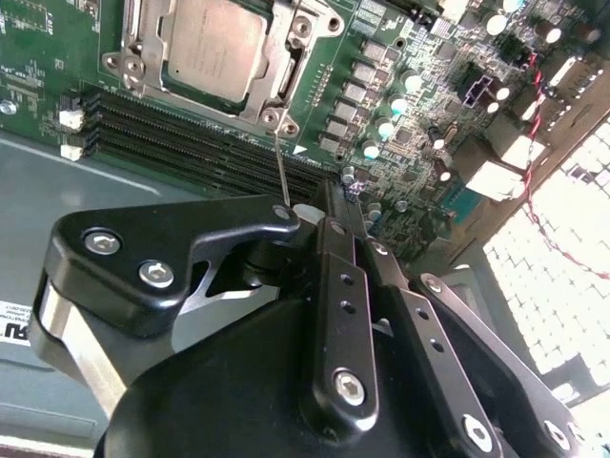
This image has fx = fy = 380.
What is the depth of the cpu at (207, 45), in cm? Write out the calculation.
Real size ≈ 4.0 cm
Edges: (172, 38), (260, 57)
Size in the image = sqrt((260 - 172)^2 + (57 - 38)^2) = 90 px
Depth = focal length * real size / size in the image = 380 * 4.0 / 90 = 16.9 cm
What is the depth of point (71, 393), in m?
0.14
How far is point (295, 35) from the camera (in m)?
0.17
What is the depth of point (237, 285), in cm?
10.8
